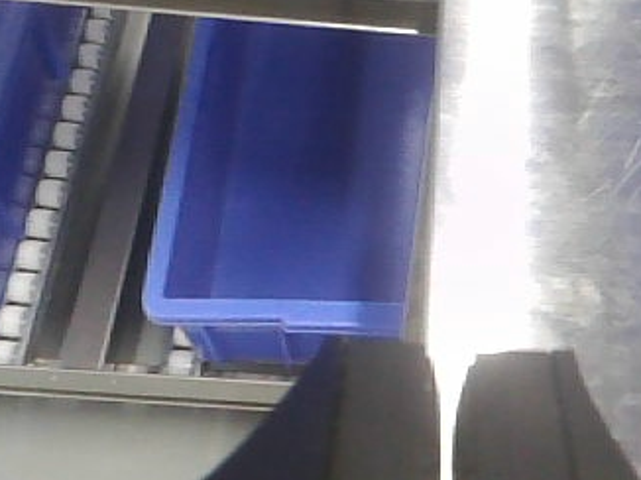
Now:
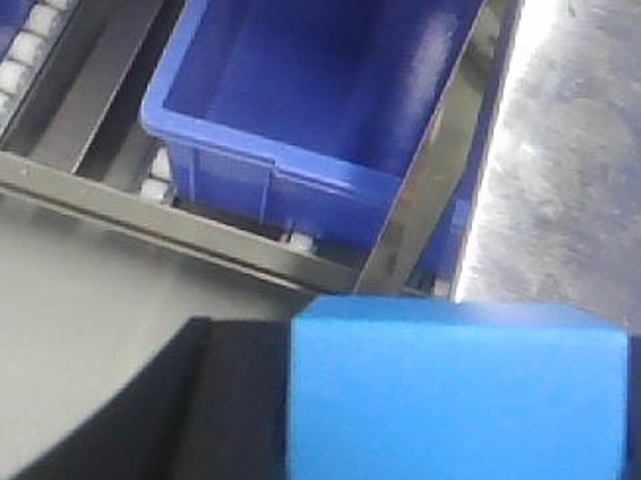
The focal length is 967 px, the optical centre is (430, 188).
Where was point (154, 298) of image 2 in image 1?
[211, 450]
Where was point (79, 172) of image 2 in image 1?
[107, 361]
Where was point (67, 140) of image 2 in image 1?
[88, 338]
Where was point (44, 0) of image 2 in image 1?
[36, 204]
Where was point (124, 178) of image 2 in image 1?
[152, 354]
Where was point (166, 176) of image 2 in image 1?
[188, 344]
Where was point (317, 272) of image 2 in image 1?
hidden
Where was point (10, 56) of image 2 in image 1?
[17, 266]
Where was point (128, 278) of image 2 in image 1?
[185, 436]
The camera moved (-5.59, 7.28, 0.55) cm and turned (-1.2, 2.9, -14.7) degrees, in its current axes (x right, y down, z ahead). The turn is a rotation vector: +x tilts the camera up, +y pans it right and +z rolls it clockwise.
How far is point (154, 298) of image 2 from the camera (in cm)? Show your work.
Same point in image 1: (211, 450)
Lens distortion: small
With the camera's turn undone = (211, 450) rotated by (1.2, -2.9, 14.7) degrees = (103, 361)
Disparity in y = 361 - 298 = 63 px
Pixels from centre = 361 - 188 = 173 px
Depth = (focal length · move down - pixels from centre · move ahead) / disparity = (967 · 7.28 - 173 · 0.55) / 63 = (7039.76 - 95.15) / 63 = 6944.61 / 63 = 110.2 cm
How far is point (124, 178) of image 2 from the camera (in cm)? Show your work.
Same point in image 1: (152, 354)
Lens distortion: small
With the camera's turn undone = (152, 354) rotated by (1.2, -2.9, 14.7) degrees = (68, 253)
Disparity in y = 253 - 178 = 75 px
Pixels from centre = 253 - 188 = 65 px
Depth = (focal length · move down - pixels from centre · move ahead) / disparity = (967 · 7.28 - 65 · 0.55) / 75 = (7039.76 - 35.75) / 75 = 7004.01 / 75 = 93.4 cm
